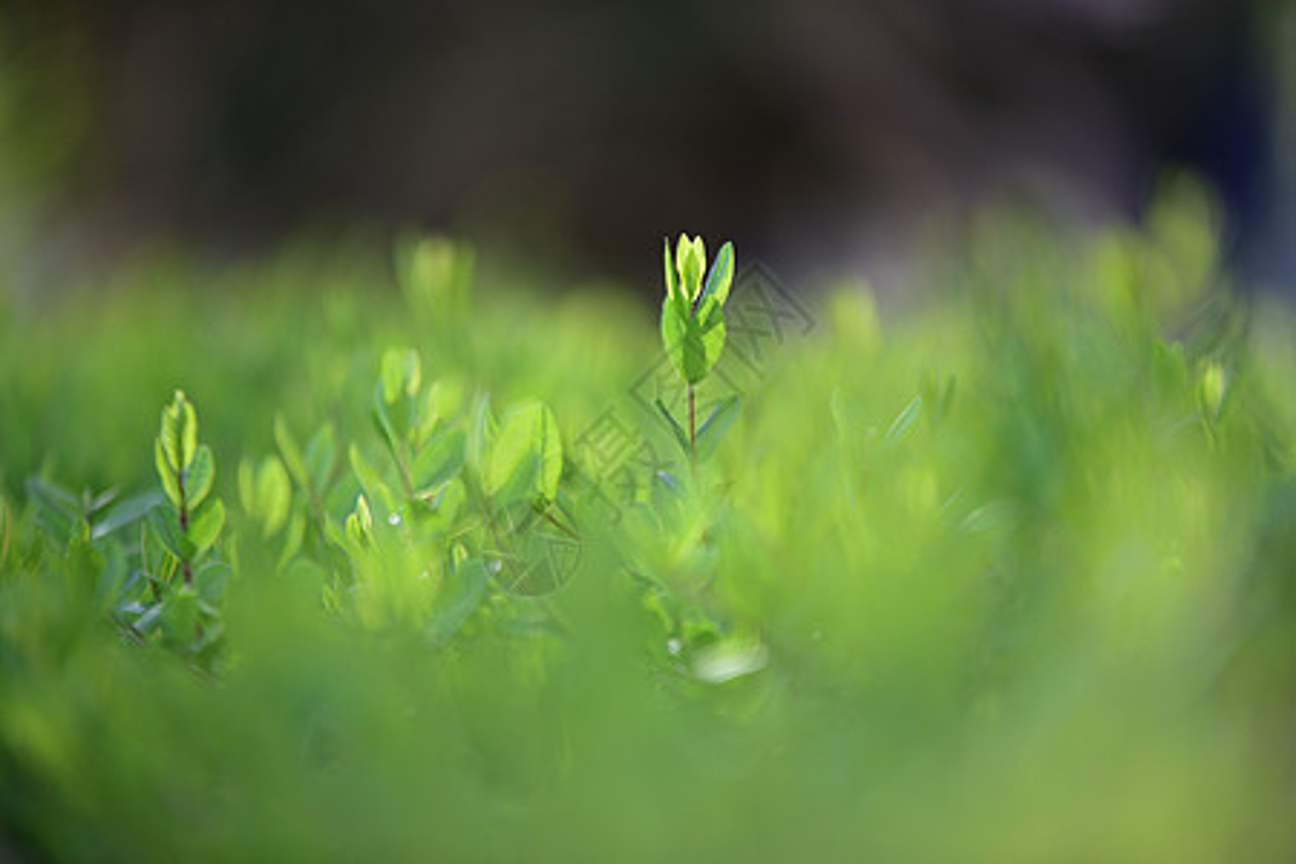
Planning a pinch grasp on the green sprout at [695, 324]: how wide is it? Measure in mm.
I'd estimate 13 mm.

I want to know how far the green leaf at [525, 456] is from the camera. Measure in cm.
Roughly 42 cm from the viewpoint.

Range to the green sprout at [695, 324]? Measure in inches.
The green sprout at [695, 324] sits about 17 in away.

